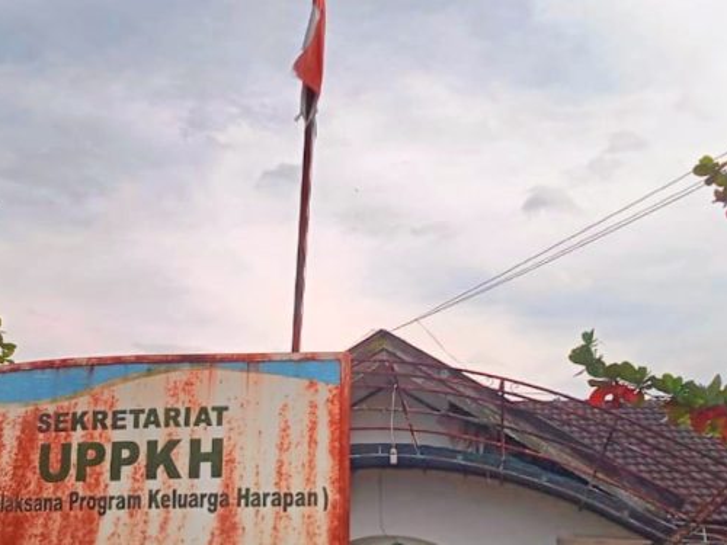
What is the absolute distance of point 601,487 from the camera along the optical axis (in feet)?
27.3

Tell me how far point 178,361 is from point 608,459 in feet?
15.7

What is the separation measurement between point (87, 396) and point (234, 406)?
23.6 inches

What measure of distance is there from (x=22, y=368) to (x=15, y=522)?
0.61 metres

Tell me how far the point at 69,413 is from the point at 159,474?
0.45m

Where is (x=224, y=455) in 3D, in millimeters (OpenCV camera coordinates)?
(-519, 685, 3376)

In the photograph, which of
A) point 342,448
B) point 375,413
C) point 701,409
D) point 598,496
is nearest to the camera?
point 342,448

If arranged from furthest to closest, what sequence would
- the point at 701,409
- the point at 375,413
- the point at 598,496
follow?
the point at 375,413
the point at 598,496
the point at 701,409

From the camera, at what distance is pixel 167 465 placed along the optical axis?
338 cm

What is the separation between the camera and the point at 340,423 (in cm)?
336

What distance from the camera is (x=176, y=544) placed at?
3263 mm

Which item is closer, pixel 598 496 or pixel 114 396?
pixel 114 396

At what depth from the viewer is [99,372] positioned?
354 centimetres

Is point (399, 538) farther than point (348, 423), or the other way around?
point (399, 538)

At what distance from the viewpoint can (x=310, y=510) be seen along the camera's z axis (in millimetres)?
3254

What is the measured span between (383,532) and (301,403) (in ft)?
18.1

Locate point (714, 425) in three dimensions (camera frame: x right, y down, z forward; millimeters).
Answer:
(1911, 833, 5105)

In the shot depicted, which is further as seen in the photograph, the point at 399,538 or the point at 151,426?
the point at 399,538

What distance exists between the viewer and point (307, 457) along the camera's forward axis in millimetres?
3330

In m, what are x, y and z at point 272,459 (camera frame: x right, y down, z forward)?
(-0.34, 0.69, 3.35)

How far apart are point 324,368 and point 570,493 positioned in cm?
531

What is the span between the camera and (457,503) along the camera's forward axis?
28.5 feet

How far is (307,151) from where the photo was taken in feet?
13.9
